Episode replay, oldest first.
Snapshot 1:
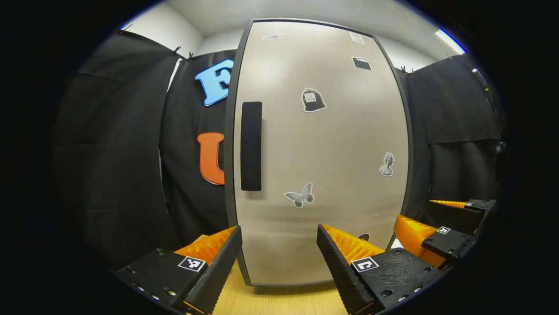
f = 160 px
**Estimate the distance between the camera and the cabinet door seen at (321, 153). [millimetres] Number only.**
251

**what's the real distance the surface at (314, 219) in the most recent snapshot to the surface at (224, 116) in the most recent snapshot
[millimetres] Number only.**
718

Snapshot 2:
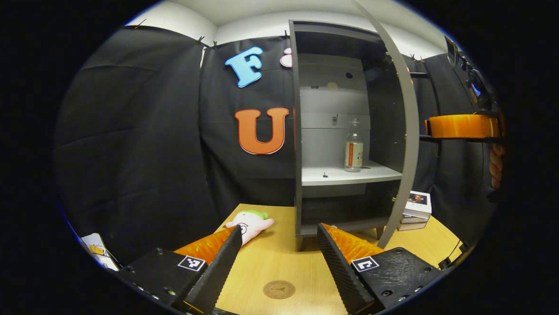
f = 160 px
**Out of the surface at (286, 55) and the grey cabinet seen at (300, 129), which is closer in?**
grey cabinet seen at (300, 129)

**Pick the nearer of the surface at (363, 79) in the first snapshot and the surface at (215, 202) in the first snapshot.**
surface at (363, 79) in the first snapshot

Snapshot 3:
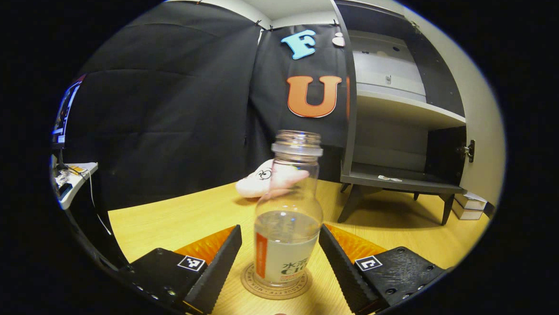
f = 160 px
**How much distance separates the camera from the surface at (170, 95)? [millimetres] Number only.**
565

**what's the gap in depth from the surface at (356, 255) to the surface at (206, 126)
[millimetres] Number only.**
659

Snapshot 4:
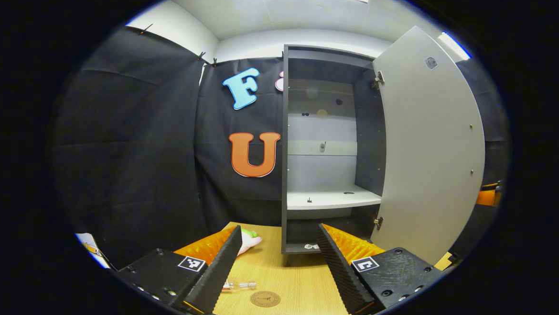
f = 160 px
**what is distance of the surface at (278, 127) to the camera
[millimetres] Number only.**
913

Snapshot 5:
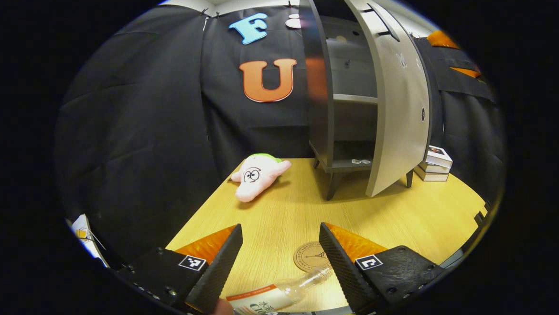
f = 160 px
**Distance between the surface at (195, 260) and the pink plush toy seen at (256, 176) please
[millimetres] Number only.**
402

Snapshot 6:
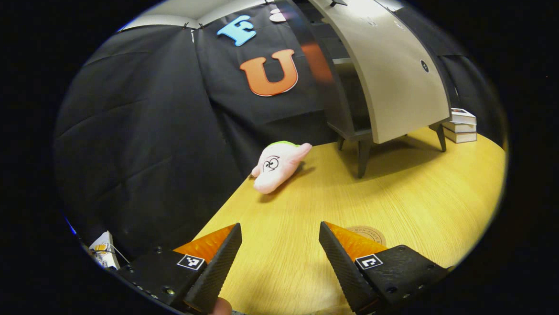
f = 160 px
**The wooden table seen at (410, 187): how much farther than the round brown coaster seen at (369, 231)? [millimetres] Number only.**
47

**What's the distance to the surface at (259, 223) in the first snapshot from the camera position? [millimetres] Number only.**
247

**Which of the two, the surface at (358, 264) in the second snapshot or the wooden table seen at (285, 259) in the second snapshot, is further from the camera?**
wooden table seen at (285, 259) in the second snapshot

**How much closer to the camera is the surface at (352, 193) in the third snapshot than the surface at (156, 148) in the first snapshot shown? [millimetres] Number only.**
351

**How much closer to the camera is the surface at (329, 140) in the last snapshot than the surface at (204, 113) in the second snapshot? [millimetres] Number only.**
116

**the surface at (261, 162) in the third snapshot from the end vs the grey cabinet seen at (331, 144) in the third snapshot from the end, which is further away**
surface at (261, 162) in the third snapshot from the end

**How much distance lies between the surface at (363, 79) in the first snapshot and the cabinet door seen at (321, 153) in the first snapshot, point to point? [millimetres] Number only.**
223

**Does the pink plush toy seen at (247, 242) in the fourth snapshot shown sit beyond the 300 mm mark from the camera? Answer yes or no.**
yes

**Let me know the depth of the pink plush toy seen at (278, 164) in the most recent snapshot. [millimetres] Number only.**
426

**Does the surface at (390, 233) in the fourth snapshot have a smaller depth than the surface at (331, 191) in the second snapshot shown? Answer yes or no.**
yes

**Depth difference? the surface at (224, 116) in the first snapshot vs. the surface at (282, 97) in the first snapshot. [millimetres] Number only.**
497

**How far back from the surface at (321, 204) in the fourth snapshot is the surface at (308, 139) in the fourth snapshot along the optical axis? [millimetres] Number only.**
283

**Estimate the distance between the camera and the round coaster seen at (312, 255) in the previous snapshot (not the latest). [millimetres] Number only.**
238

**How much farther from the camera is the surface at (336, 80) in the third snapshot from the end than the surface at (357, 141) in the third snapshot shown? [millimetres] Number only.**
188

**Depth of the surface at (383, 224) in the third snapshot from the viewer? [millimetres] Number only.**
277

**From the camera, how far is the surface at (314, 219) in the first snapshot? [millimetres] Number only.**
251

